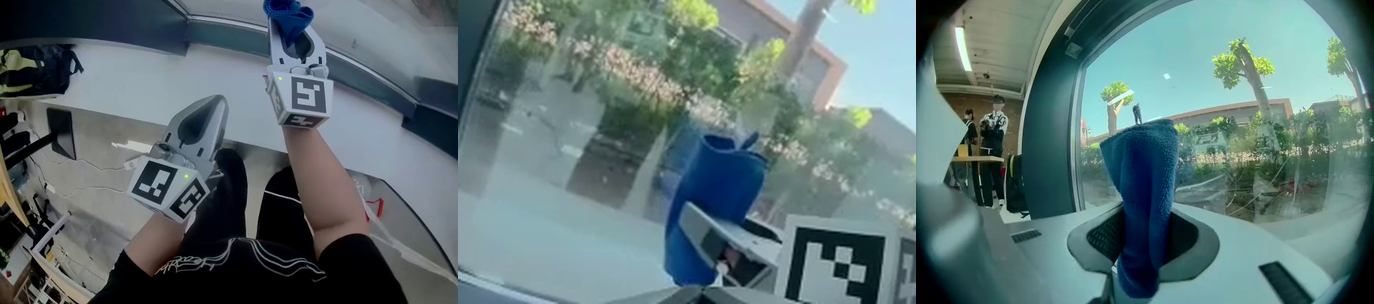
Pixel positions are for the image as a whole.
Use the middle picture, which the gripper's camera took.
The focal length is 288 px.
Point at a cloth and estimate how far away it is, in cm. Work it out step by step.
Pixel: (708, 205)
Opposite edges: (674, 191), (745, 221)
Size in pixels = sqrt((745 - 674)**2 + (221 - 191)**2) = 77 px
True size ~ 7.2 cm
Distance from the camera = focal length * true size / size in pixels = 288 * 7.2 / 77 = 26.9 cm
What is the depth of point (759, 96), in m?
0.36
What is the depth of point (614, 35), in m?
0.28
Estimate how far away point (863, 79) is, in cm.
38.1
